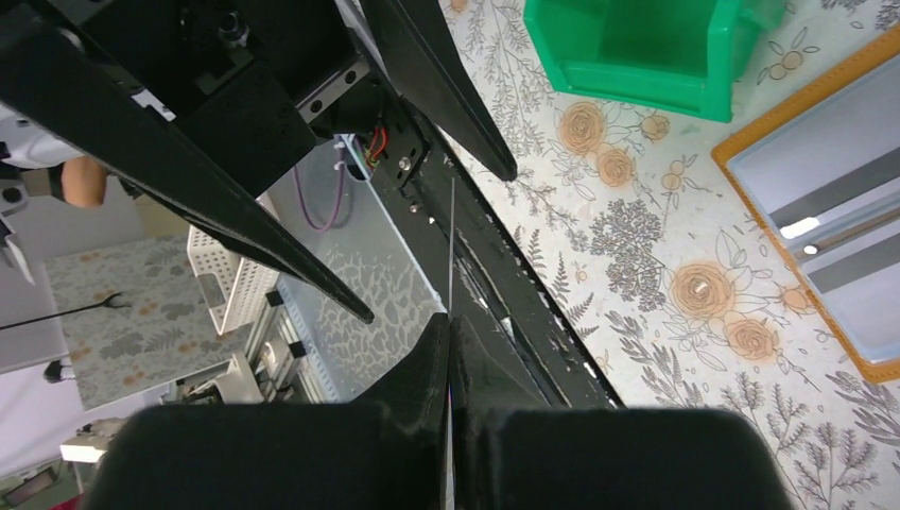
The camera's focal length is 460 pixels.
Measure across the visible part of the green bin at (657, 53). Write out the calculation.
Actual span ~ 11.9 cm
Opposite edges: (541, 61), (748, 61)
Span in pixels = 748 - 541 = 207 px
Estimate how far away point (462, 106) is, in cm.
15.8
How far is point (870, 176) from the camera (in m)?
0.231
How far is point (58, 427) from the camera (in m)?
2.212
